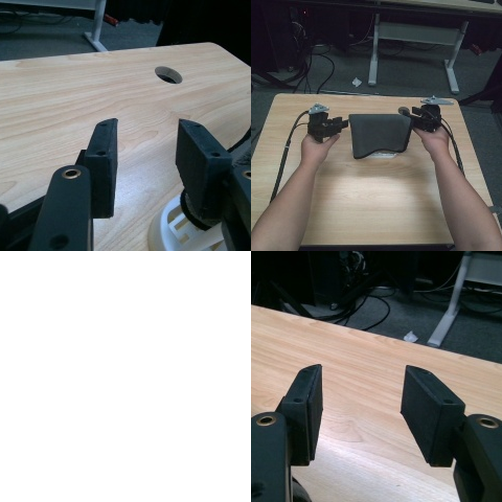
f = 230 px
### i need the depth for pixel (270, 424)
about 0.06 m

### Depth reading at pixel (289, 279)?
about 1.37 m

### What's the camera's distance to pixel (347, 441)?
about 0.23 m

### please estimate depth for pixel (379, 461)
about 0.22 m

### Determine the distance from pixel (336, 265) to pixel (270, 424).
about 1.45 m

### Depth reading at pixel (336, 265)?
about 1.33 m

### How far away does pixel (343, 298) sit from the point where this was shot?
about 1.55 m

